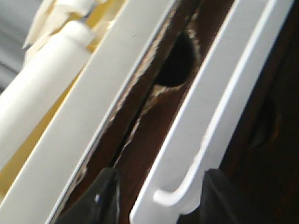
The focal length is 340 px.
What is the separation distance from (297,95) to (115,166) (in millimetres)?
145

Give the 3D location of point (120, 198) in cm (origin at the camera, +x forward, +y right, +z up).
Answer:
(20.1, -1.7, -5.0)

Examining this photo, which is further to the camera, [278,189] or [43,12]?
[43,12]

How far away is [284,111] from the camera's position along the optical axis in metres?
0.24

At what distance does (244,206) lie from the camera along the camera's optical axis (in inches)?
3.51

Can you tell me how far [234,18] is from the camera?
214mm

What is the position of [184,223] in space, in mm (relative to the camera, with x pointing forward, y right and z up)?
(211, 22, -68)

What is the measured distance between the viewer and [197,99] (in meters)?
0.20

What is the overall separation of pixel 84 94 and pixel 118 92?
21 millimetres

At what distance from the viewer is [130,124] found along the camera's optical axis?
20.4 centimetres

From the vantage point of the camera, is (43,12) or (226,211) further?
(43,12)

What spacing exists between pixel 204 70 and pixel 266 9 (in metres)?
0.06

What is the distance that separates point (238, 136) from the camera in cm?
22.5

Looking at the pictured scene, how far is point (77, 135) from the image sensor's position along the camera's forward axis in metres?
0.20

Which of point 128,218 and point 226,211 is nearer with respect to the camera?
point 226,211

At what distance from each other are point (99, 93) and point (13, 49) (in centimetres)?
55.5

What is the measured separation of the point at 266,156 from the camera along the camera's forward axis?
0.772 feet
